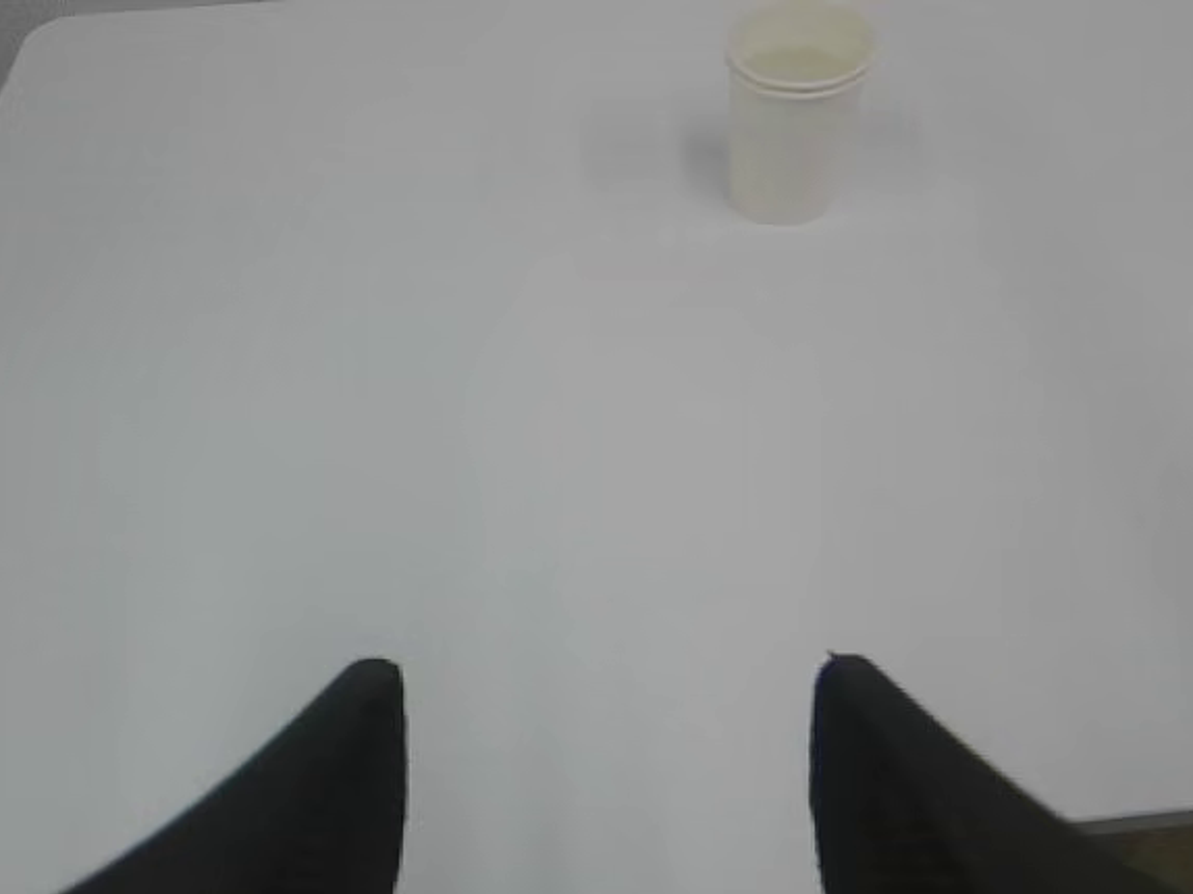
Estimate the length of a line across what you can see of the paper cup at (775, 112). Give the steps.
Actual size ≈ 4.8 cm
Opposite edges: (730, 112), (853, 112)
Size in the image = 853 - 730 = 123 px
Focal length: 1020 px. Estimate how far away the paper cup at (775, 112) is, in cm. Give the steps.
Distance from the camera = focal length * actual size / size in the image = 1020 * 4.8 / 123 = 39.8 cm
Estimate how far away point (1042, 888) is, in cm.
7.3
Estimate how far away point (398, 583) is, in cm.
35.1
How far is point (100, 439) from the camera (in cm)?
39.8
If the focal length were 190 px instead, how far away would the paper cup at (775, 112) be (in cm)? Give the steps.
Distance from the camera = focal length * actual size / size in the image = 190 * 4.8 / 123 = 7.4 cm
